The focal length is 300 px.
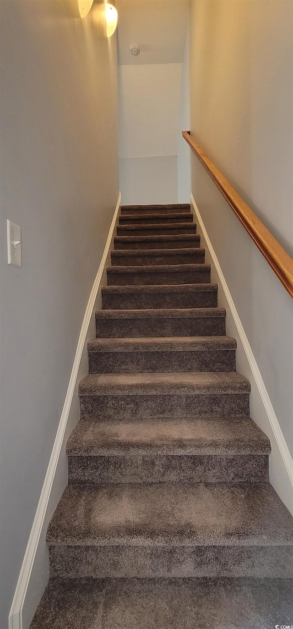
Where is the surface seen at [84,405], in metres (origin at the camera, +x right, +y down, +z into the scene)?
(-0.31, 0.44, 1.48)

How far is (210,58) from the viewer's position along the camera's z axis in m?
2.28

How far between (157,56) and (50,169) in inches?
150

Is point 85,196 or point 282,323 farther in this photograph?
point 85,196

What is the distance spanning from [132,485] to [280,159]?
1.39 meters

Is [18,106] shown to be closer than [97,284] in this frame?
Yes

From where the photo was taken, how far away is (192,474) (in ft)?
4.03

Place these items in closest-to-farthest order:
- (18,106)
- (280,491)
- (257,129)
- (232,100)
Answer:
(18,106) → (280,491) → (257,129) → (232,100)

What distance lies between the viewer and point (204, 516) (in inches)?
41.0

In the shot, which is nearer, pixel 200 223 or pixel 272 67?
pixel 272 67

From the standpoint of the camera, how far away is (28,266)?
0.95 meters

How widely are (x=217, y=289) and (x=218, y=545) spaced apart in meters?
1.48

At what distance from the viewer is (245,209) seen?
4.50ft

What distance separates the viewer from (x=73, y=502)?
1.12m

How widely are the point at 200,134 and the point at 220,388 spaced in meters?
2.31

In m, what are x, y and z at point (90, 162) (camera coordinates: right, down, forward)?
(-0.36, -0.97, 1.93)

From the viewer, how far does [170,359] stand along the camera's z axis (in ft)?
5.60

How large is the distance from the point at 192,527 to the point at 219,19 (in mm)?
2850

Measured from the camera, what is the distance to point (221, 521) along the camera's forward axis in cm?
102

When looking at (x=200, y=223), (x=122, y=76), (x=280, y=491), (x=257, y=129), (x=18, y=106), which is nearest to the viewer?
(x=18, y=106)

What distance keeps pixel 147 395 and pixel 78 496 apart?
0.51 metres

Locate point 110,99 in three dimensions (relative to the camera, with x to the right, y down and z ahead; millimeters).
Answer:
(-336, -1986, 2791)

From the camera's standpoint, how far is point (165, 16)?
3.30 meters
